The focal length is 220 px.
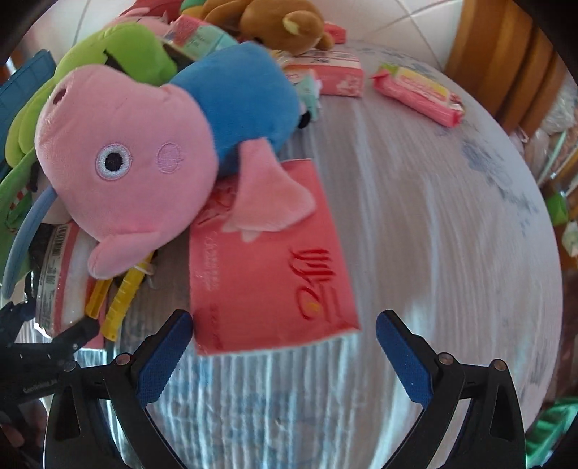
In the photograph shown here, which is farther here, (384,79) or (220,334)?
(384,79)

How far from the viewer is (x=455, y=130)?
227mm

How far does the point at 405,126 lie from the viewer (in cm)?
22.7

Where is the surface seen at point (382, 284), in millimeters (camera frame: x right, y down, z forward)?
(73, 31, 156)

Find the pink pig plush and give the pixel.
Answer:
[126,158]

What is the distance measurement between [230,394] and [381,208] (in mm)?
194

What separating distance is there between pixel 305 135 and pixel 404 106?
0.178 m

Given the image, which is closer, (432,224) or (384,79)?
(432,224)

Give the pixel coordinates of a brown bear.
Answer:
(282,25)

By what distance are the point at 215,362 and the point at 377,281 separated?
13.4cm

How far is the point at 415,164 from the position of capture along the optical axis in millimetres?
201

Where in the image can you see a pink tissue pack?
(339,75)

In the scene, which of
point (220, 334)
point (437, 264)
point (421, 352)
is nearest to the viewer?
point (421, 352)

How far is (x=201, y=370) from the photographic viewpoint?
13.9 cm

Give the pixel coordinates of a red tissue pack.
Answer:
(267,271)

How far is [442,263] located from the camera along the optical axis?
0.516 ft

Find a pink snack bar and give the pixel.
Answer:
[419,94]

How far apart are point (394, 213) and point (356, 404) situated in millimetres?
158

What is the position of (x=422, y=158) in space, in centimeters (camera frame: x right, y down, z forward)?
(15.4, -9.7, 20.4)

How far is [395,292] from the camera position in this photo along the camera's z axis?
152mm

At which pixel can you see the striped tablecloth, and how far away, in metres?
(433, 235), 0.168 metres

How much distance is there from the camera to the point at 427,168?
0.651 ft

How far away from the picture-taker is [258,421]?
0.402ft
